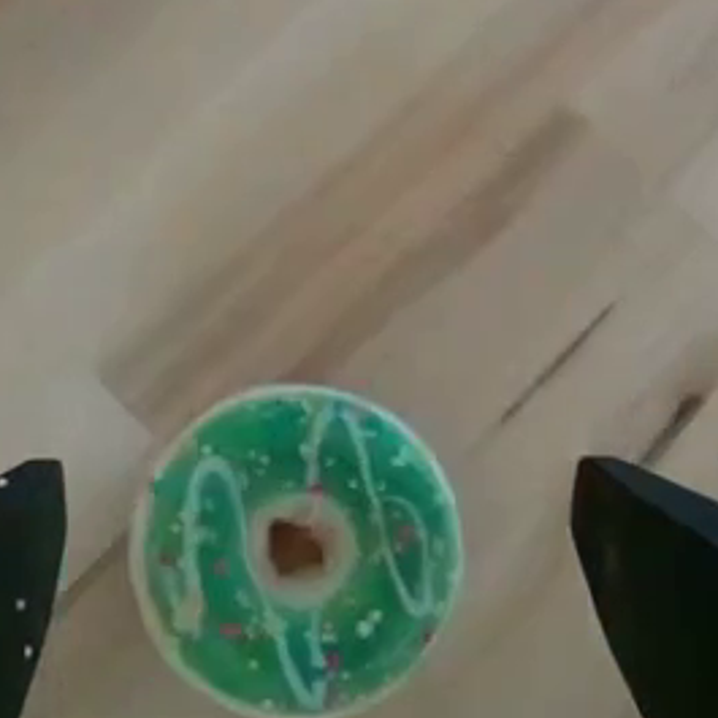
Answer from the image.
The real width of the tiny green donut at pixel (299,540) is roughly 5cm.
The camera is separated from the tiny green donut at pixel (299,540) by 13cm.
